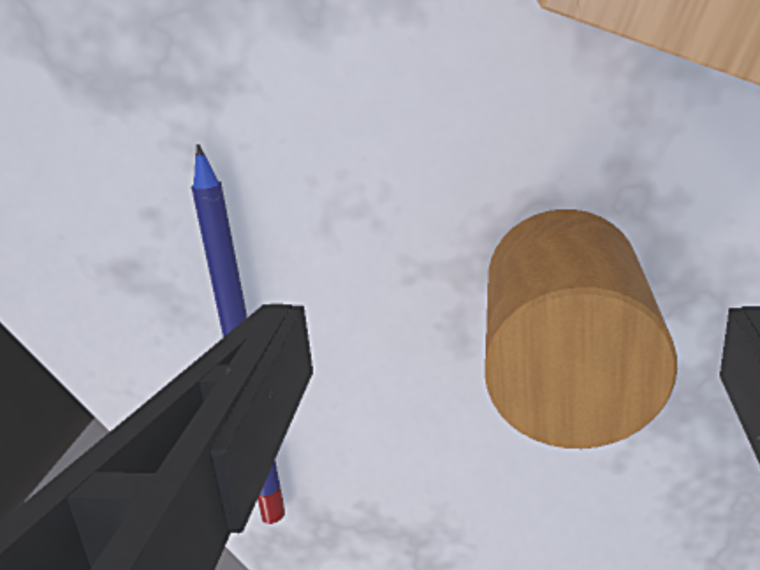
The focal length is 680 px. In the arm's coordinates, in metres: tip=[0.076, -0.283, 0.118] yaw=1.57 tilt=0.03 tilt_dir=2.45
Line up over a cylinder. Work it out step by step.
Cylinder: pixel (574, 333)
Where the gripper would land: (506, 140)
Error right in the image ≈ 0.015 m
Error up in the image ≈ -0.033 m
Image right, in the arm's axes = (cos(yaw), sin(yaw)) = (cos(1.57), sin(1.57)) = (0.001, 1.000)
Image up, in the arm's axes = (-sin(yaw), cos(yaw)) = (-1.000, 0.001)
Move = error right × image right + error up × image up = 0.015 × (0.001, 1.000) + (-0.033) × (-1.000, 0.001) = (0.033, 0.015) m
Goal = tip + move = (0.076, -0.283) + (0.033, 0.015) = (0.109, -0.268) m
Distance to move = √(0.033² + 0.015²) = 0.036 m
Lined up before the move (within 0.02 m)? 0.036 ≥ 0.02, so no
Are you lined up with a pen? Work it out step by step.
Pen: pixel (227, 289)
Where the gripper would land: (506, 140)
Error right in the image ≈ -0.086 m
Error up in the image ≈ -0.044 m
Image right, in the arm's axes = (cos(yaw), sin(yaw)) = (cos(1.57), sin(1.57)) = (0.001, 1.000)
Image up, in the arm's axes = (-sin(yaw), cos(yaw)) = (-1.000, 0.001)
Move = error right × image right + error up × image up = -0.086 × (0.001, 1.000) + (-0.044) × (-1.000, 0.001) = (0.044, -0.086) m
Goal = tip + move = (0.076, -0.283) + (0.044, -0.086) = (0.120, -0.369) m
Distance to move = √(0.044² + (-0.086)²) = 0.097 m
Lined up (within 0.02 m)? 0.097 ≥ 0.02, so no
